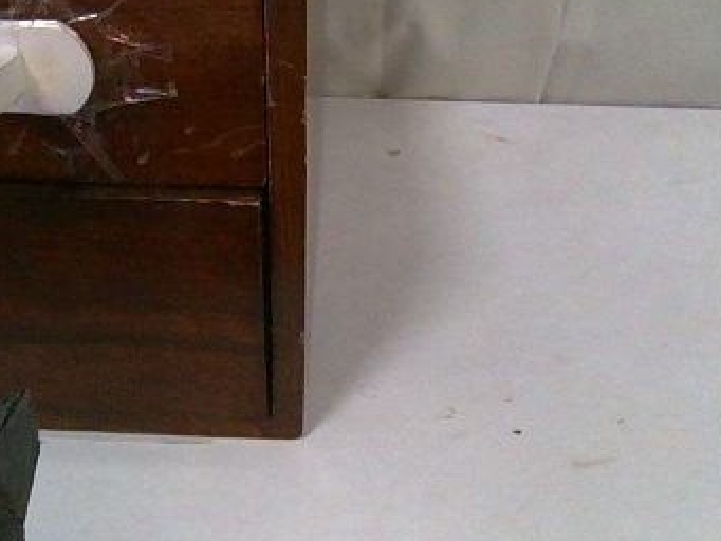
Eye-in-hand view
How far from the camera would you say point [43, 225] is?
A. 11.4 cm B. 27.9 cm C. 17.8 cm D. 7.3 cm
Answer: B
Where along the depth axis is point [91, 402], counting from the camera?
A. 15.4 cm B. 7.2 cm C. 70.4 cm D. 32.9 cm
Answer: D
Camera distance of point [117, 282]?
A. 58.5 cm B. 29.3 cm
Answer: B
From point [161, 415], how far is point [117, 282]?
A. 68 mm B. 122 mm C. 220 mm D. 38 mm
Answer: A
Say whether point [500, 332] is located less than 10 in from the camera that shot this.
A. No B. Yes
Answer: A
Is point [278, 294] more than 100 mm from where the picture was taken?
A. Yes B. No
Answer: A
